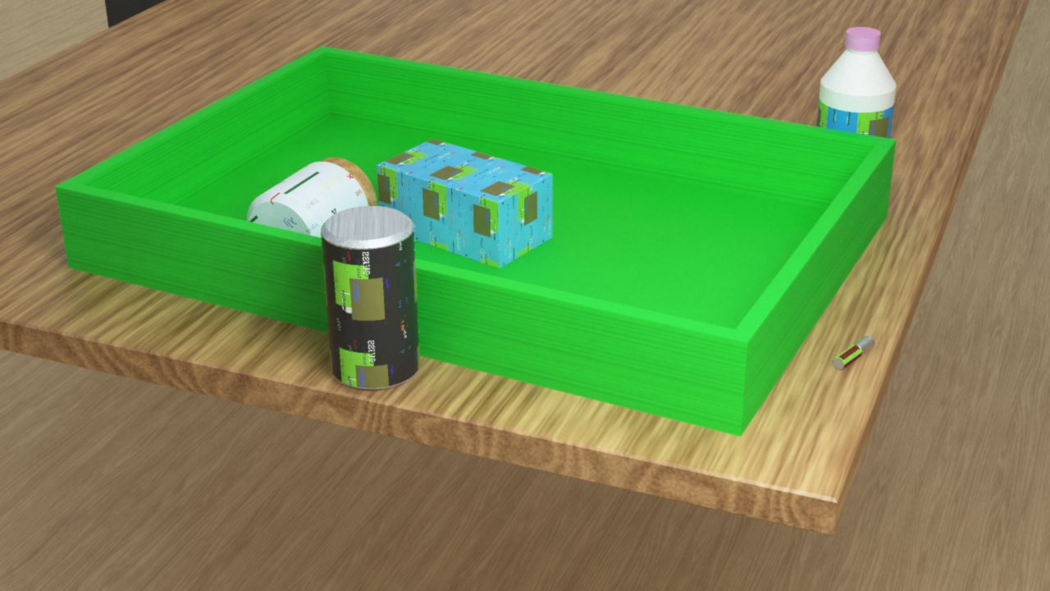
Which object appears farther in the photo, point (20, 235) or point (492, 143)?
point (492, 143)

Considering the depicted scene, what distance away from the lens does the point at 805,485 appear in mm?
993

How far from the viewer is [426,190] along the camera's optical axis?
4.216ft

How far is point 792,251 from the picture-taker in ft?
4.245

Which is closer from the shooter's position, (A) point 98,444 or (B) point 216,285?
(B) point 216,285

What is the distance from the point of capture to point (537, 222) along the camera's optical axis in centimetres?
129.4

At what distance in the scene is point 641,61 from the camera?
5.708 ft

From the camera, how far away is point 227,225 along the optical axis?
1178 millimetres

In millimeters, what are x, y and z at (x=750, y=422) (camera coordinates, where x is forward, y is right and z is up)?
(1061, 159, -89)

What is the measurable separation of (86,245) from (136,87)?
0.461 metres

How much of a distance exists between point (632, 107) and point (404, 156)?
9.09 inches

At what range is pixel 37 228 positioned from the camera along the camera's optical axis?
135.1 cm

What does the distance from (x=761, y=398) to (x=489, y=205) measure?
0.984 feet

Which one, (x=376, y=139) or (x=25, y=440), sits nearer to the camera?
(x=376, y=139)

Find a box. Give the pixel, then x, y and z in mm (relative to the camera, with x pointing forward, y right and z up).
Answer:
(469, 201), at (1258, -46, 78)

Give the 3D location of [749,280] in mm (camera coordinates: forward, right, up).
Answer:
(1247, 186, 13)

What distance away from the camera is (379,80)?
5.029 feet

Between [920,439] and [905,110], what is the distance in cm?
73.2

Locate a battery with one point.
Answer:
[853, 352]
